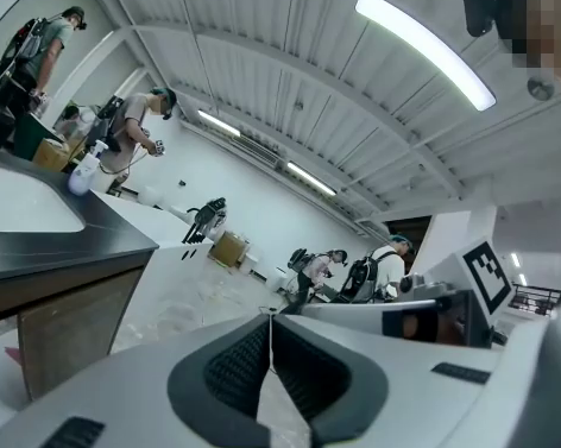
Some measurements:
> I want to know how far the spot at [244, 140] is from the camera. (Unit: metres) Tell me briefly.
The spot at [244, 140] sits about 4.15 meters away.
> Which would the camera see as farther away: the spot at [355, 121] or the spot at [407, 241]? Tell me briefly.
I think the spot at [355, 121].
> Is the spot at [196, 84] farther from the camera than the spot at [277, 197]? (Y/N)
N
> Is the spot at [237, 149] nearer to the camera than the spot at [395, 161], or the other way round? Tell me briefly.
The spot at [395, 161] is the nearer one.
